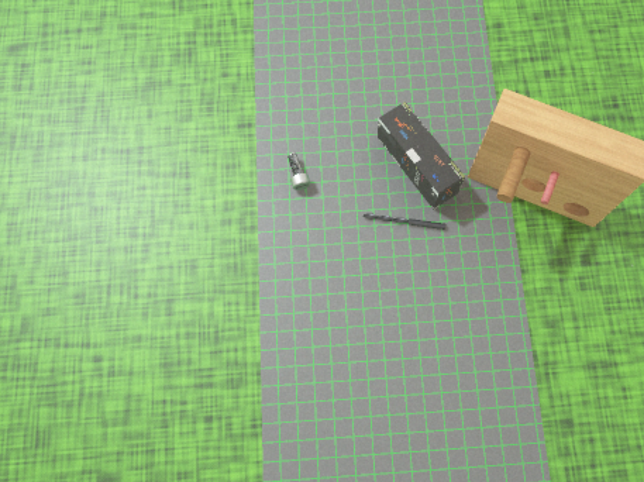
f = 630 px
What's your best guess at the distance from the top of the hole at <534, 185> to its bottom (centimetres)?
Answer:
0.7
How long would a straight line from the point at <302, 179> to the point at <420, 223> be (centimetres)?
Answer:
10.1
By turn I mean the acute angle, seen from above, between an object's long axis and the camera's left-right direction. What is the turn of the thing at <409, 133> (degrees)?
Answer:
56
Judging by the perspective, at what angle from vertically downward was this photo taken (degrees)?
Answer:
18
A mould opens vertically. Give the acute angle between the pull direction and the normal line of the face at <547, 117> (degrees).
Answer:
0
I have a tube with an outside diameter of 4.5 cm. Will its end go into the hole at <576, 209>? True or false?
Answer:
false
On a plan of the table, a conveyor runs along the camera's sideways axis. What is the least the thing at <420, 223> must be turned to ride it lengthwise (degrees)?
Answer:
9
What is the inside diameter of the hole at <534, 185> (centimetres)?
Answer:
2.0
